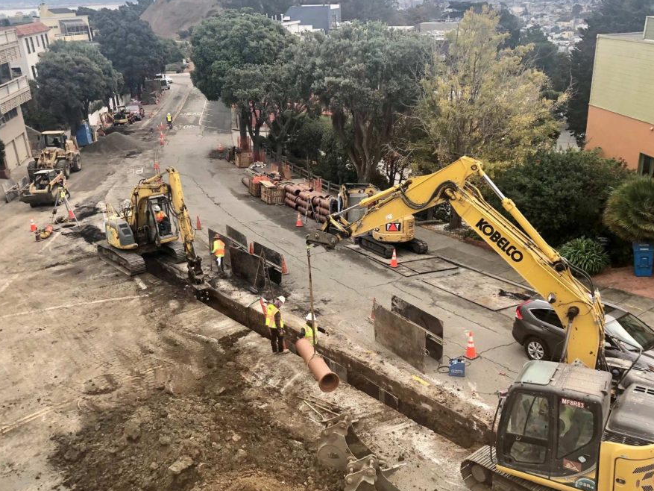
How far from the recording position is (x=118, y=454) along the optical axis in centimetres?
1209

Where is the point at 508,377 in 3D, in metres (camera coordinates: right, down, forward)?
(4.27, 3.12, 14.22)

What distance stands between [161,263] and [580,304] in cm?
1604

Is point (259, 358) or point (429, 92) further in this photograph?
point (429, 92)

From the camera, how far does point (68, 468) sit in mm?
11863

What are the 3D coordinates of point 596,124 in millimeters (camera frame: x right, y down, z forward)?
(11199, -5010, 24976)

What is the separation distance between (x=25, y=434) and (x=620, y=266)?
18098 millimetres

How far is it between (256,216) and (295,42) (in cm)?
1585

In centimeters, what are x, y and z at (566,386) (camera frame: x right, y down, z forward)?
(361, 212, 907)

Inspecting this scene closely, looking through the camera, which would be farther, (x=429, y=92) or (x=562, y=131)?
(x=562, y=131)

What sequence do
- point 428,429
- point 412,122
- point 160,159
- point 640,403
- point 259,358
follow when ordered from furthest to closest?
point 160,159, point 412,122, point 259,358, point 428,429, point 640,403

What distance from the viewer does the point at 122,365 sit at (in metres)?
15.7

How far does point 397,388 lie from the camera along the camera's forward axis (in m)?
14.1

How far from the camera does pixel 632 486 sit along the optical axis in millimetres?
8365

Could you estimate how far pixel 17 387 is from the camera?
14952 millimetres

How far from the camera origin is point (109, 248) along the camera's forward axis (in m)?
23.4

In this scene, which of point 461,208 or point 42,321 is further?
point 42,321

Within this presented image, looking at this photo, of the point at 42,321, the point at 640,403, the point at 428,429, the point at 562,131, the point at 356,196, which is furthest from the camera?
the point at 562,131

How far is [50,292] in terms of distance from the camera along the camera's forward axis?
68.4ft

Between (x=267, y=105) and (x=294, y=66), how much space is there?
530 centimetres

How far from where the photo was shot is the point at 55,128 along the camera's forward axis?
49424 mm

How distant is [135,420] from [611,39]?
22.1 meters

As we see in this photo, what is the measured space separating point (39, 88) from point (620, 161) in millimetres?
41990
